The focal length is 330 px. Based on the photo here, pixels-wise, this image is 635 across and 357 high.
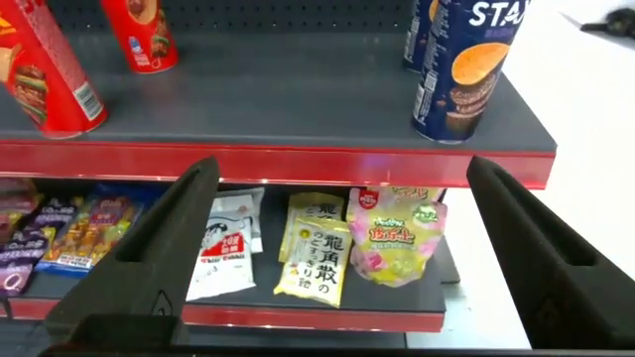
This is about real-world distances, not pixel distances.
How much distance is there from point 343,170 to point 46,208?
85.5 cm

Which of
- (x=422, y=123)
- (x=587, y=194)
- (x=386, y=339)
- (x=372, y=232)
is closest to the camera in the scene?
(x=422, y=123)

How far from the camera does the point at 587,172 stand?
5.730 ft

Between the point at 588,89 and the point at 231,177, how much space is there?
2.89 meters

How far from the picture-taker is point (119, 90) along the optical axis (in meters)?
0.41

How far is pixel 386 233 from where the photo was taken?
0.61 meters

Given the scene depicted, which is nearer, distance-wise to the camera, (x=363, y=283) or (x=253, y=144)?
(x=253, y=144)

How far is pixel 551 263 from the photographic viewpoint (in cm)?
8.1

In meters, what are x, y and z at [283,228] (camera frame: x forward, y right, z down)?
(0.783, -0.078, 0.118)

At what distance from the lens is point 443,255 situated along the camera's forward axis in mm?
1333

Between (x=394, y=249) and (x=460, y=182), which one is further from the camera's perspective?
(x=394, y=249)

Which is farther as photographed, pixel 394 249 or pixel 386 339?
pixel 386 339

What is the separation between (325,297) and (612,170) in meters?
1.97

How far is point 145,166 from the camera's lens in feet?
1.12

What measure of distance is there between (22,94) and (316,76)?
1.002 feet

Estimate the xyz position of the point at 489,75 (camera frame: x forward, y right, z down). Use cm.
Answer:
(27.3, 14.7, -8.8)

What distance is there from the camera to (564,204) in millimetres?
1587

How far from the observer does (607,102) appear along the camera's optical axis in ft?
7.17

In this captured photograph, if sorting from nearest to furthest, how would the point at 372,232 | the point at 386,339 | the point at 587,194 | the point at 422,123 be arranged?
the point at 422,123 < the point at 372,232 < the point at 386,339 < the point at 587,194

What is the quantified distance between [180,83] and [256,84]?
0.327 ft

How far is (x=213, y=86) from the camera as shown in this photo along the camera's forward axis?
1.361 ft

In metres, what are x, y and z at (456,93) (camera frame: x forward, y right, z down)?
(0.283, 0.123, -0.075)

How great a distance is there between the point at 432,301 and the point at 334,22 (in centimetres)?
56.2
